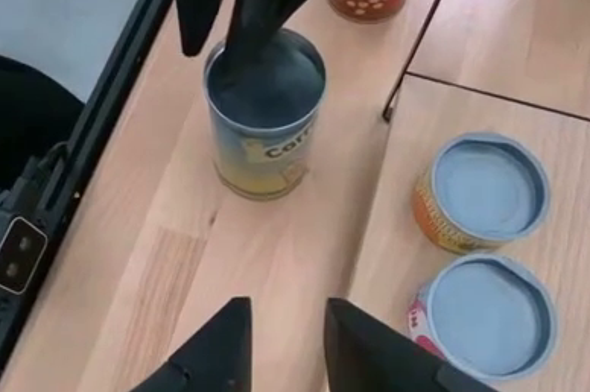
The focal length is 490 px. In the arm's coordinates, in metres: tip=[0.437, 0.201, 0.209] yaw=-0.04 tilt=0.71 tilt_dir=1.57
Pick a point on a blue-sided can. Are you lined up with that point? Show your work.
Blue-sided can: pixel (265, 98)
Spot straight below the gripper: (276, 384)
Error right in the picture ≈ -0.006 m
Error up in the picture ≈ 0.142 m
Picture right, in the arm's axes = (cos(yaw), sin(yaw)) = (cos(-0.04), sin(-0.04)) = (0.999, -0.040)
Picture up, in the arm's axes = (-sin(yaw), cos(yaw)) = (0.040, 0.999)
Move = error right × picture right + error up × picture up = -0.006 × (0.999, -0.040) + 0.142 × (0.040, 0.999) = (0.000, 0.142) m
Goal = tip + move = (0.437, 0.201) + (0.000, 0.142) = (0.437, 0.343) m
Distance to move = √(0.000² + 0.142²) = 0.142 m
Lined up (within 0.02 m)? 0.142 ≥ 0.02, so no
